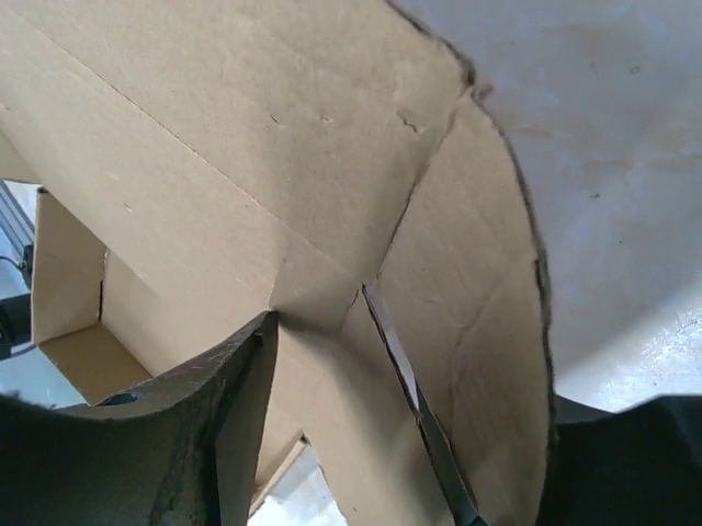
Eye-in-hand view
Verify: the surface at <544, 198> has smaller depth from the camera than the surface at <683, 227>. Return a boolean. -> False
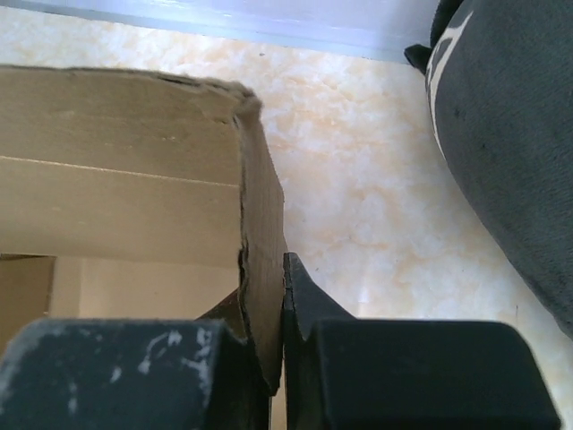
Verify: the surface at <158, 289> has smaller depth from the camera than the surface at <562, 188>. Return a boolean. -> False
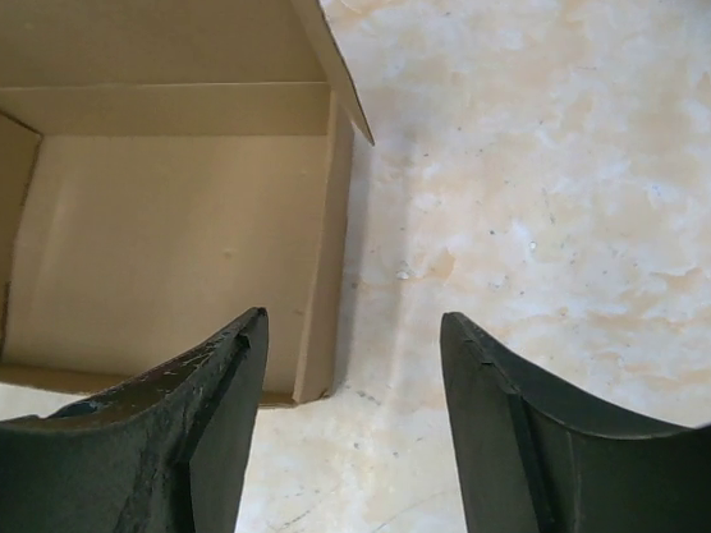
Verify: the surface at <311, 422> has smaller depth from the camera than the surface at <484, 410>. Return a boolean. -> False
